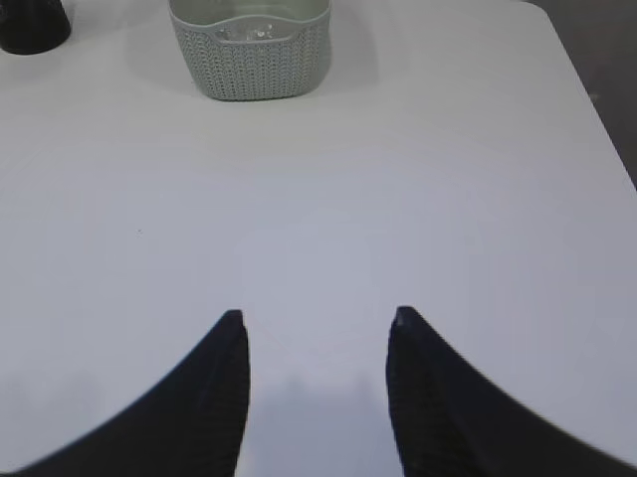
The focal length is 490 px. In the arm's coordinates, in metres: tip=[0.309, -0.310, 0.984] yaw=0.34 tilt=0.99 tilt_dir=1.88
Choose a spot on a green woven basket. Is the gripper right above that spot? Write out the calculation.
Green woven basket: at (249, 50)
Spot straight below the gripper: (291, 447)
Offset right in the picture ≈ -0.044 m
Offset up in the picture ≈ 0.324 m
Picture right, in the arm's axes = (cos(yaw), sin(yaw)) = (cos(0.34), sin(0.34)) = (0.943, 0.333)
Picture up, in the arm's axes = (-sin(yaw), cos(yaw)) = (-0.333, 0.943)
Move = offset right × picture right + offset up × picture up = -0.044 × (0.943, 0.333) + 0.324 × (-0.333, 0.943) = (-0.149, 0.291) m
Goal = tip + move = (0.309, -0.310) + (-0.149, 0.291) = (0.160, -0.019) m
Length of the move = √((-0.149)² + 0.291²) = 0.327 m
Lined up (within 0.02 m)? 0.327 ≥ 0.02, so no
